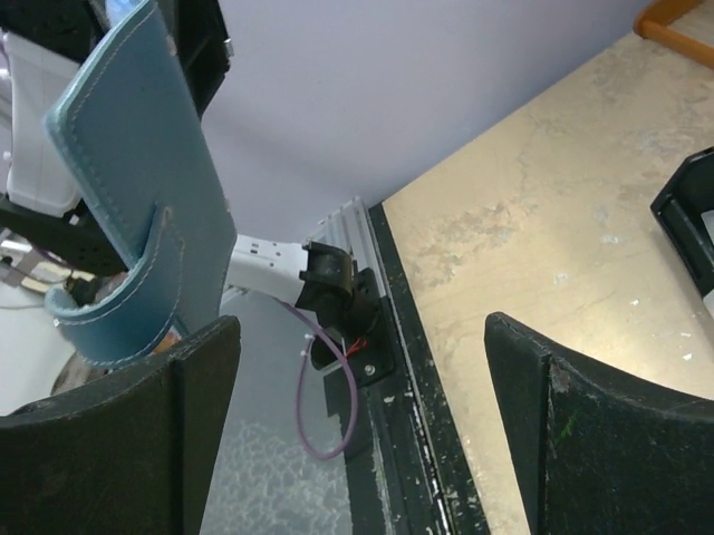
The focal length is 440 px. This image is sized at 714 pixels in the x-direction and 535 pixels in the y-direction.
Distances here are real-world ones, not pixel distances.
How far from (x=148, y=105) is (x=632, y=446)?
143 millimetres

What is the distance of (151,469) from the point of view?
87mm

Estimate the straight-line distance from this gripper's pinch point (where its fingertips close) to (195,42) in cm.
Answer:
20.4

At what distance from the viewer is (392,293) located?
0.665 metres

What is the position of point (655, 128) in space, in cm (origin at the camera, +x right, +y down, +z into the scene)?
(36.6, -18.2, 54.4)

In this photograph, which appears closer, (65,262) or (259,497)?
(65,262)

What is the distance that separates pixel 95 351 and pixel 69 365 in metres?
1.970

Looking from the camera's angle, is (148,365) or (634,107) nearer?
(148,365)

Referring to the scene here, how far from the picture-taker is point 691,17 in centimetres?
60.6

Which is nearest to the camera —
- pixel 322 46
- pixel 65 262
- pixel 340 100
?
pixel 65 262

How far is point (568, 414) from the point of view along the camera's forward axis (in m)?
0.087

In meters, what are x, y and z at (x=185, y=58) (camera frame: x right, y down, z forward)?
(-0.099, -0.120, 0.241)

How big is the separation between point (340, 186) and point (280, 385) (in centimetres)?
37.5

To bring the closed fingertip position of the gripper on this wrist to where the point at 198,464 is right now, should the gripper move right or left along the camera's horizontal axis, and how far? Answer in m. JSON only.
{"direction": "left", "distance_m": 0.041}

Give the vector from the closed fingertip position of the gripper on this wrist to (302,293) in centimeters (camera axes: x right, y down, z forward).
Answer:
(-7.6, 0.9, 40.0)

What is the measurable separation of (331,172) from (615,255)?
49.2 cm

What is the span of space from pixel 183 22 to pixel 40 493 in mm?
258

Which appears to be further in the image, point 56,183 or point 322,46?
point 322,46

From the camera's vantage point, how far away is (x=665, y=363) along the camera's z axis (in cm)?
39.8

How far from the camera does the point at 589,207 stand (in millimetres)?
538

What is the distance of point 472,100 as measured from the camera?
731 mm

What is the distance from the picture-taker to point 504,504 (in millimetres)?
414

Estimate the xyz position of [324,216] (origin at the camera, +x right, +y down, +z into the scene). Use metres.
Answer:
(-0.080, -0.113, 0.872)

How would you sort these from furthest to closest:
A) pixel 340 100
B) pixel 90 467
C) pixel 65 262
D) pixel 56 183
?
pixel 340 100
pixel 65 262
pixel 56 183
pixel 90 467

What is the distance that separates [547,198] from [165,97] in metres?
0.545

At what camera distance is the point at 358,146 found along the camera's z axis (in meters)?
0.768

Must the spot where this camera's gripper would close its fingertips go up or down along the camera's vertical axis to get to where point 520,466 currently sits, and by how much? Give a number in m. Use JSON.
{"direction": "down", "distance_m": 0.035}
